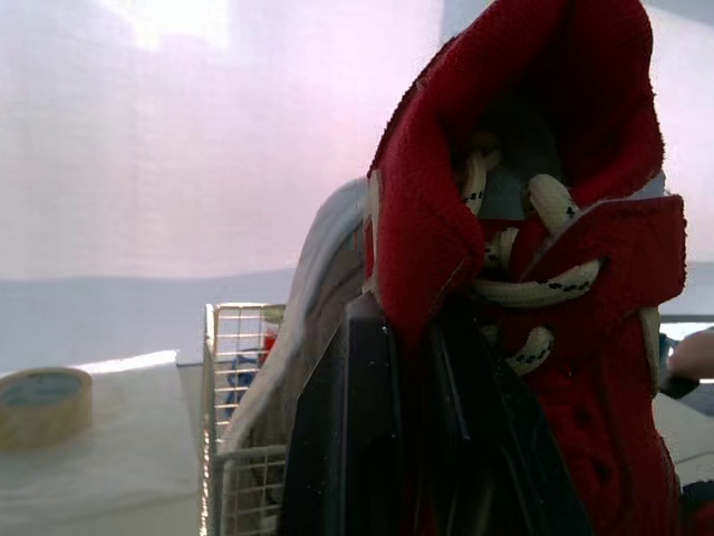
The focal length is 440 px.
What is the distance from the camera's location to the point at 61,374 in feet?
1.57

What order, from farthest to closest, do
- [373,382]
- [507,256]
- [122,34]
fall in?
1. [122,34]
2. [507,256]
3. [373,382]

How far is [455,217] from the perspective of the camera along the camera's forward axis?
0.07 m

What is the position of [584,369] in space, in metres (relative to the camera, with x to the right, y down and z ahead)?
(0.045, 0.020, 0.088)

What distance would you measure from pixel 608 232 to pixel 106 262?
0.60 metres

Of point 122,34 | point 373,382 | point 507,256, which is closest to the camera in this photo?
point 373,382

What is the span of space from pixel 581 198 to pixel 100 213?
1.900 feet

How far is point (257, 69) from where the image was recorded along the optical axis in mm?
557

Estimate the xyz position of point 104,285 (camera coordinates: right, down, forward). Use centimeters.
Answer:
(-32.3, 2.3, 56.3)

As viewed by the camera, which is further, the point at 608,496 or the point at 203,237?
the point at 203,237

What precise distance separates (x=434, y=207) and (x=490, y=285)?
0.072 feet

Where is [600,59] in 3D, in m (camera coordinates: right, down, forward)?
(0.044, -0.037, 0.079)

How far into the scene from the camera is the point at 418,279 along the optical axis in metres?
0.07

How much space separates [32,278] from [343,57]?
47.8 cm

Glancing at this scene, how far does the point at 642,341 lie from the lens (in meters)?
0.09

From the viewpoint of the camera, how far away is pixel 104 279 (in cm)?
56.2

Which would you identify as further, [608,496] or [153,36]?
[153,36]

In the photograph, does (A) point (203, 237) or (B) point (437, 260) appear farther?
(A) point (203, 237)

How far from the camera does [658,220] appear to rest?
8.3cm

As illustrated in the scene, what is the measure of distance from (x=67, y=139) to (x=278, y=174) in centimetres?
24.6

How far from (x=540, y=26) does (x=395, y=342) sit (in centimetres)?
5.8

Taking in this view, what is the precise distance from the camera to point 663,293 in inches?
3.38

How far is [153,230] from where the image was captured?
0.57 meters
